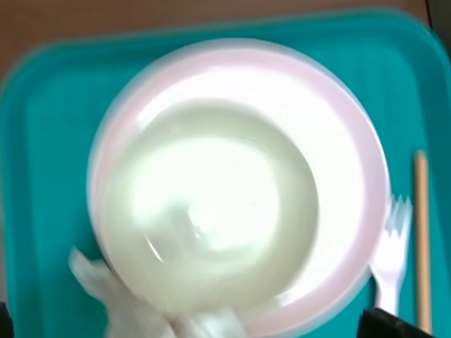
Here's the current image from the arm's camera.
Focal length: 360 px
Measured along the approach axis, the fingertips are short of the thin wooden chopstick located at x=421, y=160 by 158 mm.
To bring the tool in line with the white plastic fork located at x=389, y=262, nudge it right.
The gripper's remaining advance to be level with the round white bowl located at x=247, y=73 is 172 mm.
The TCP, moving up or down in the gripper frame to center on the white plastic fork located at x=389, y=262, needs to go 72 mm down.
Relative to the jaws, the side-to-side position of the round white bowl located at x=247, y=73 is 40 mm right.
